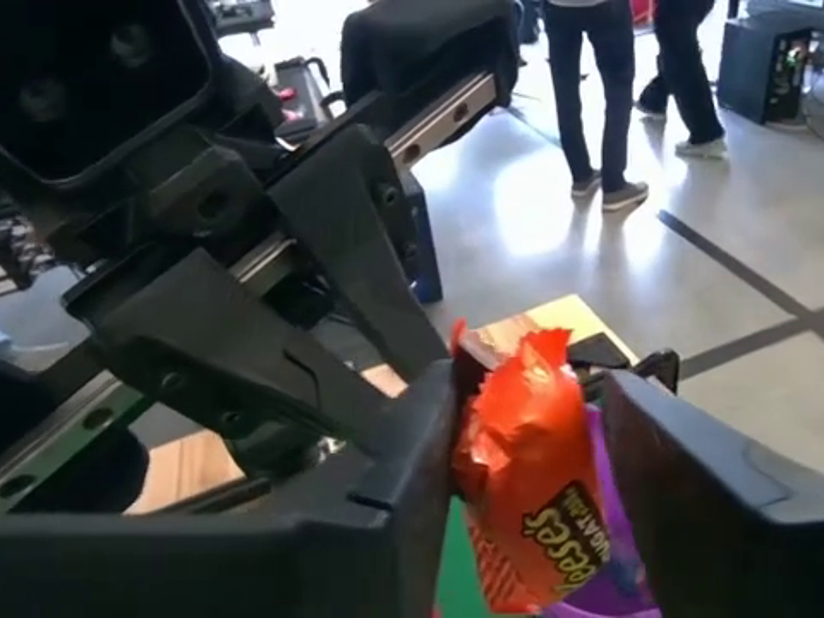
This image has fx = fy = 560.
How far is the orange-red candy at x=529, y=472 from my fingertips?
19 mm

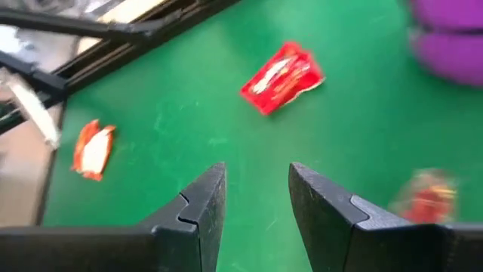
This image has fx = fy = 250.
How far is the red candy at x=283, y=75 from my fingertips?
171 mm

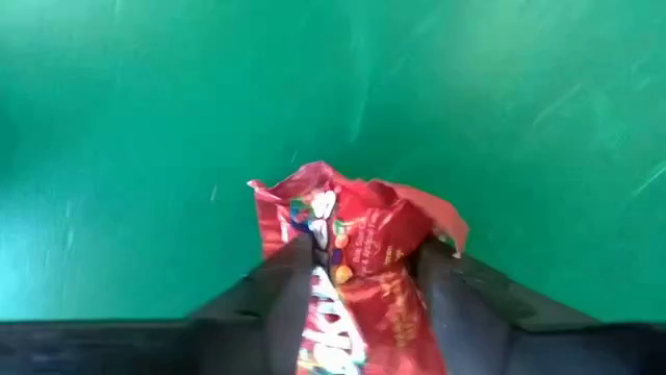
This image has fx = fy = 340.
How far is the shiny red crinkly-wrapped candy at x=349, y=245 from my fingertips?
15 mm

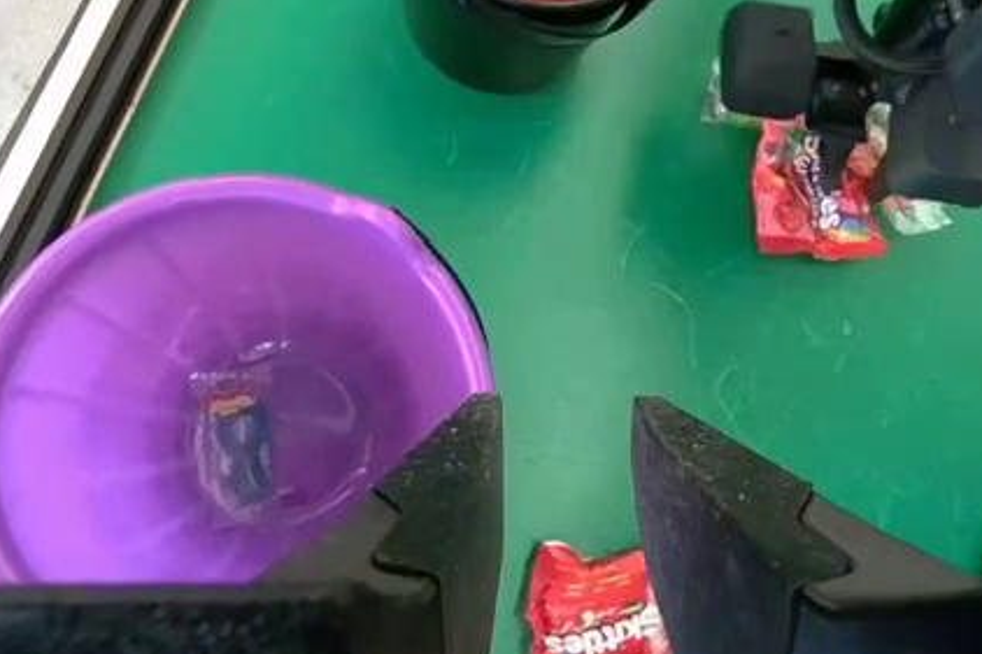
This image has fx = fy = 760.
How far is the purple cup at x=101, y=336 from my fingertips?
234 mm

